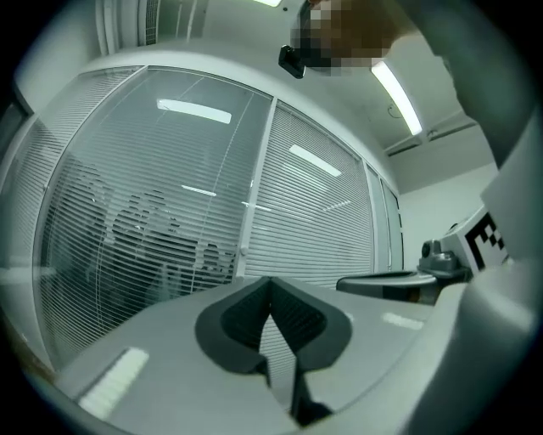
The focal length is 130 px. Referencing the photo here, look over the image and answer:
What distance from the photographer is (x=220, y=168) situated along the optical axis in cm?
54.8

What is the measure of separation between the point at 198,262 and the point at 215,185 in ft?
1.073

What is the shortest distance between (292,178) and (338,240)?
0.506 meters

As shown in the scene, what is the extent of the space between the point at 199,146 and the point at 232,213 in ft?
1.215

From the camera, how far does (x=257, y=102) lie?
760 mm

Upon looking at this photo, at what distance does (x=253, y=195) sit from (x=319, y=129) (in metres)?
0.997

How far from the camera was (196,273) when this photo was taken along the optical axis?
16.63 inches

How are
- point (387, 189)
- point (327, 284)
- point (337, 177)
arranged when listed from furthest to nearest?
point (387, 189), point (337, 177), point (327, 284)

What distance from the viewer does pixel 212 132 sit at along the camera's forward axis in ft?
1.852

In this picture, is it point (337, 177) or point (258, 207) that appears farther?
point (337, 177)

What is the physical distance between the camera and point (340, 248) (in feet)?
2.575

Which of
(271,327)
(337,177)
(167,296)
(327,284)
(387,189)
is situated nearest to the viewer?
(167,296)

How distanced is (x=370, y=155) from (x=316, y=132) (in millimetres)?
1230

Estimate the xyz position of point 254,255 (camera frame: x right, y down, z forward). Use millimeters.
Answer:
(-73, 167, 539)

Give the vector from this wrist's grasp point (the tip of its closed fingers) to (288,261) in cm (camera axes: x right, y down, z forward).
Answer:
(7.6, 16.4, 49.3)

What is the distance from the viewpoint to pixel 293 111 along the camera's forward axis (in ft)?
2.992

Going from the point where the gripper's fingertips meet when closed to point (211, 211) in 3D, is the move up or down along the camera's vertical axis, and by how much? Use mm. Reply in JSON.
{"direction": "up", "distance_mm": 77}

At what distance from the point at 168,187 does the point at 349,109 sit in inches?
118.70

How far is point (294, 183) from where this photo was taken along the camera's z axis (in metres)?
0.722

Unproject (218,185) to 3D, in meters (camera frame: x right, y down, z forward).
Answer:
(-0.234, -0.138, 0.530)

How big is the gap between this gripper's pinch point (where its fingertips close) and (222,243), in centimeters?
43.5

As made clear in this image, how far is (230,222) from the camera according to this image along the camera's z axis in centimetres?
52.2

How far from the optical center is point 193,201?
47.2cm

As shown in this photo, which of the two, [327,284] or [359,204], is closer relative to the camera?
[327,284]

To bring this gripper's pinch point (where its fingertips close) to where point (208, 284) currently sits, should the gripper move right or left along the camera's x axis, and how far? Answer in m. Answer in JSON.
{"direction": "left", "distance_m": 0.252}

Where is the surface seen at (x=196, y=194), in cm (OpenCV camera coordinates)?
(-31.2, -9.5, 48.3)
